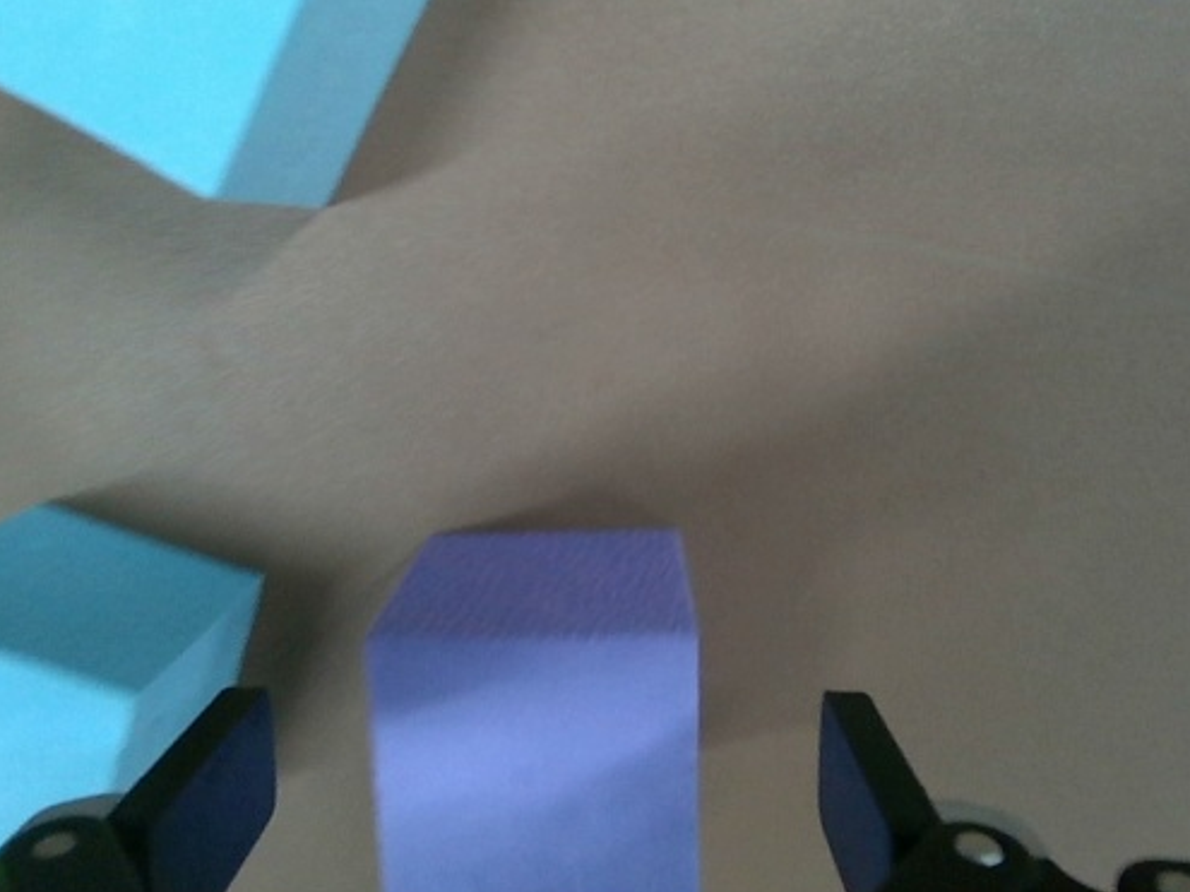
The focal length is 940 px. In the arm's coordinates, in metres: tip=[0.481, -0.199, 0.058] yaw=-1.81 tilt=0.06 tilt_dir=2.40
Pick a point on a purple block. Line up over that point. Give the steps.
Purple block: at (530, 657)
Where the gripper would land: (547, 733)
Gap right in the picture ≈ -0.003 m
Gap up in the picture ≈ 0.015 m
Picture right, in the arm's axes = (cos(yaw), sin(yaw)) = (cos(-1.81), sin(-1.81)) = (-0.237, -0.972)
Picture up, in the arm's axes = (-sin(yaw), cos(yaw)) = (0.972, -0.237)
Move = gap right · picture right + gap up · picture up = -0.003 · (-0.237, -0.972) + 0.015 · (0.972, -0.237) = (0.015, -0.001) m
Goal = tip + move = (0.481, -0.199) + (0.015, -0.001) = (0.496, -0.200) m
Distance to move = √(0.015² + (-0.001)²) = 0.015 m
Lined up to begin with (within 0.02 m)? 0.015 < 0.02, so yes
